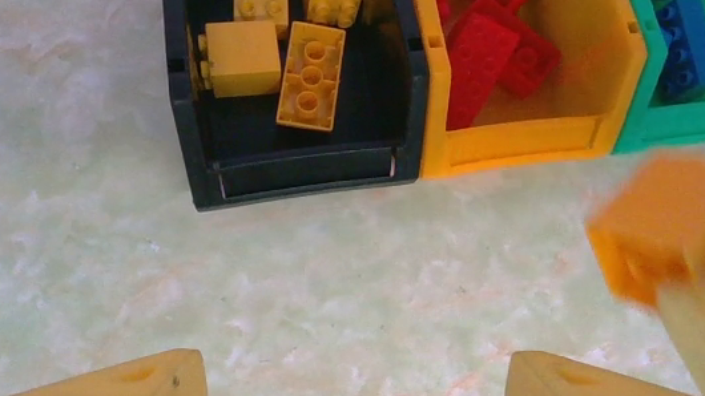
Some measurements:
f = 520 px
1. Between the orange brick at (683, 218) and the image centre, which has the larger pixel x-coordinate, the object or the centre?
the object
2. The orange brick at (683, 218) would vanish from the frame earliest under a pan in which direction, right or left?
left
